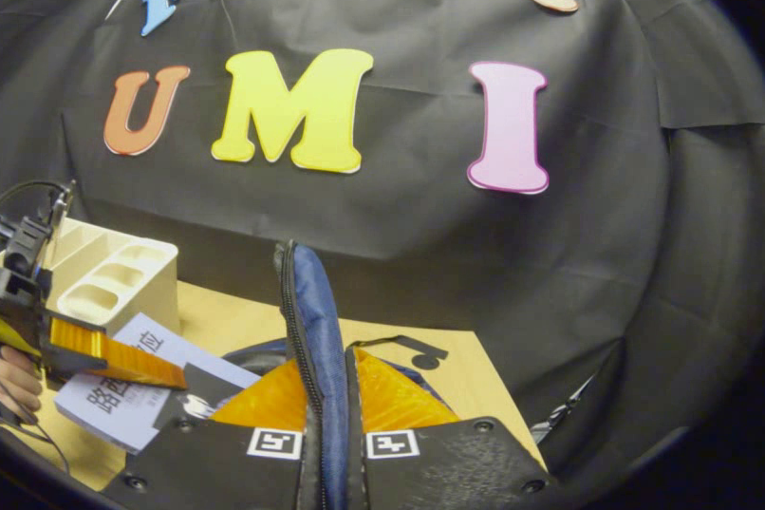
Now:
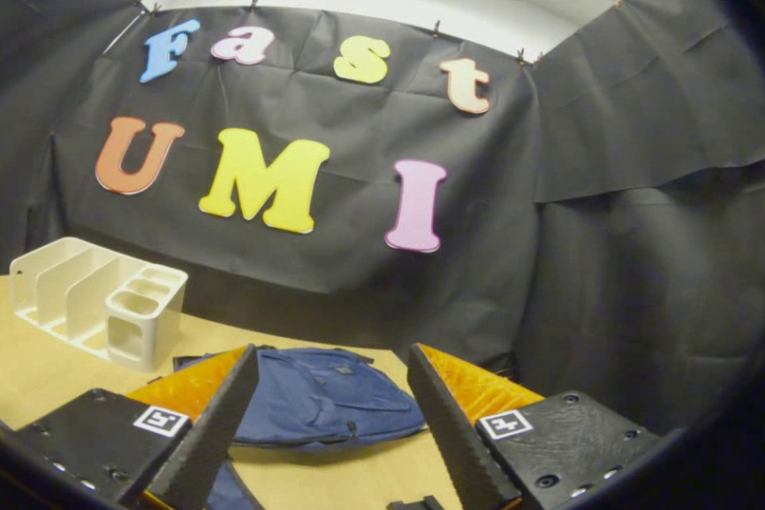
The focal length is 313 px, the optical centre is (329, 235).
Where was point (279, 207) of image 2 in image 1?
[311, 140]
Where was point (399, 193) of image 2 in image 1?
[482, 107]
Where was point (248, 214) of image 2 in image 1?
[271, 154]
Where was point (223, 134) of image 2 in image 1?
[232, 61]
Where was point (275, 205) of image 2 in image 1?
[306, 138]
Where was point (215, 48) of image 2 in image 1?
out of view
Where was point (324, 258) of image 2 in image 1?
[380, 208]
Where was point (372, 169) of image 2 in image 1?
[438, 78]
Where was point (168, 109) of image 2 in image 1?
[171, 53]
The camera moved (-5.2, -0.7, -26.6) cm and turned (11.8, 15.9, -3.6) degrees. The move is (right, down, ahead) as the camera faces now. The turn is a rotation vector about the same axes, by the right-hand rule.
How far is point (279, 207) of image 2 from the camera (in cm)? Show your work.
In image 1: (311, 140)
Lens distortion: too large to triangulate
Depth ≈ 86.9 cm
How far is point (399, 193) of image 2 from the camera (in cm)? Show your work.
In image 1: (482, 107)
Lens distortion: too large to triangulate
Depth ≈ 84.9 cm
